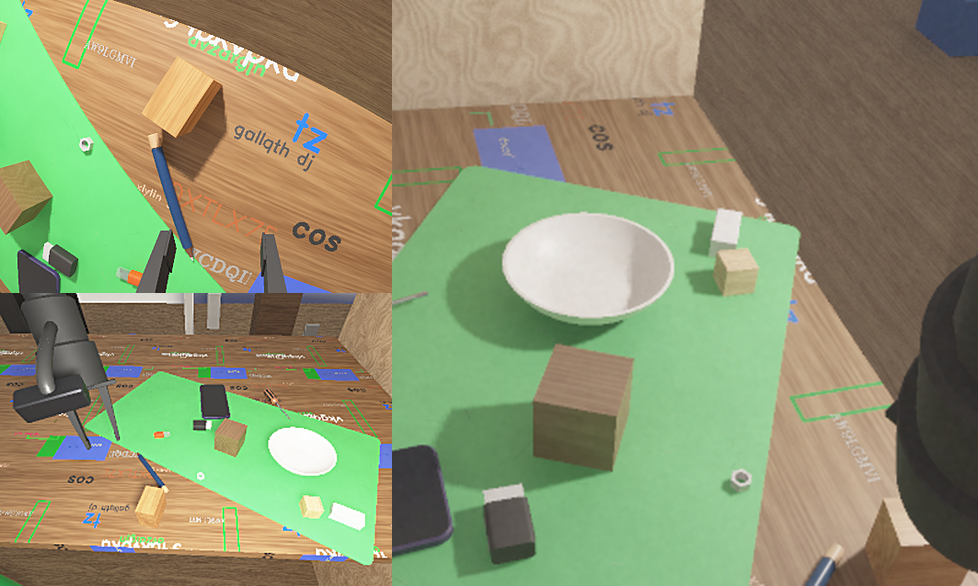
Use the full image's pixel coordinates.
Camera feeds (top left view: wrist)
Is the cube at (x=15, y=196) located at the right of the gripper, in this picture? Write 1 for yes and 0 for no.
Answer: 0
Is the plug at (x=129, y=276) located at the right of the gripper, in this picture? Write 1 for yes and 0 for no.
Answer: 0
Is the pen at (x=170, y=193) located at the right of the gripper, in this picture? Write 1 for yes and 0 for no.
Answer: 0
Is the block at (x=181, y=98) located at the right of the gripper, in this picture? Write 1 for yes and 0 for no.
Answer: 0
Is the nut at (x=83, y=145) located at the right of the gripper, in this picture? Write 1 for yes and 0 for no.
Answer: 0
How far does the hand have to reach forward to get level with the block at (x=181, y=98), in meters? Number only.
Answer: 0.110
